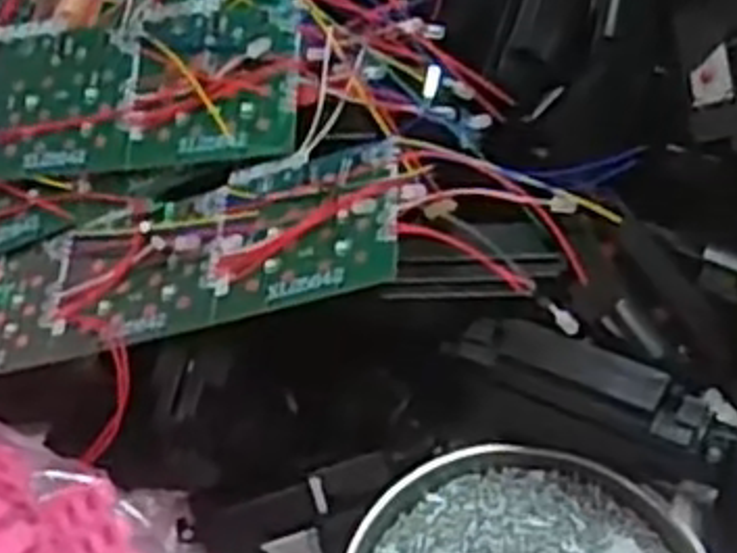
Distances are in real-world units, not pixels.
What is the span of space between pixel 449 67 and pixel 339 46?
0.161 feet

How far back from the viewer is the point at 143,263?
0.475 metres

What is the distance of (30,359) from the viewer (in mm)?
473

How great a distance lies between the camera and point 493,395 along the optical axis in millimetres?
482

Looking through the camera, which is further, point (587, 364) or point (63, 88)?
point (63, 88)

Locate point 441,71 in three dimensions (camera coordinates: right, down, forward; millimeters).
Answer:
(30, -84, 504)

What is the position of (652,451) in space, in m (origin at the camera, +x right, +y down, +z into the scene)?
(0.102, 0.063, 0.436)

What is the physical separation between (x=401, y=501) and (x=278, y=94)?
16.9cm

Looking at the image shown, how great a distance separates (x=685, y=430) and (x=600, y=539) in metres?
0.061

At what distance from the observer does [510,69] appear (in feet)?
1.655

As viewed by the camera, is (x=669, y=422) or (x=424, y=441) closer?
(x=669, y=422)

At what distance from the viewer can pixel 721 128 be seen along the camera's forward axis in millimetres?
464

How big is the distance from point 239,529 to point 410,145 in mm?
162

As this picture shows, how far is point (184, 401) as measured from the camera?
17.03 inches

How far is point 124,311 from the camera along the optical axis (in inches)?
18.40

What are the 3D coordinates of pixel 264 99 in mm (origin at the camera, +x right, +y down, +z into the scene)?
(-42, -71, 488)

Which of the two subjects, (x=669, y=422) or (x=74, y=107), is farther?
(x=74, y=107)

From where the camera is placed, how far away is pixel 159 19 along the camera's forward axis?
0.516m

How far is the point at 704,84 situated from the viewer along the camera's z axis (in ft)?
1.527

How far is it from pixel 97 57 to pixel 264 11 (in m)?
0.077

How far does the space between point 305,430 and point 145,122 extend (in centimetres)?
14.3
